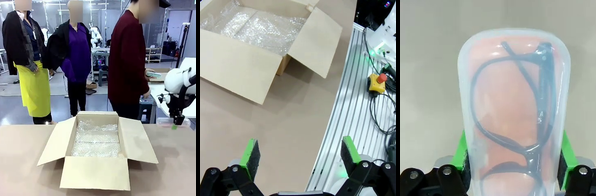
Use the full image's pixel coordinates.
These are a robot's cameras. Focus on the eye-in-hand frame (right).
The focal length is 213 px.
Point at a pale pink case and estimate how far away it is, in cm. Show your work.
Pixel: (508, 83)
Edges: (464, 123), (564, 121)
Span in pixels = √((564 − 464)² + (123 − 121)²) = 100 px
True span ≈ 5.6 cm
Depth = focal length × true span / span in pixels = 213 × 5.6 / 100 = 11.9 cm
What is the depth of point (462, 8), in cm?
20.4
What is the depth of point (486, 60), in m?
0.108
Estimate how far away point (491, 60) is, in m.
0.108
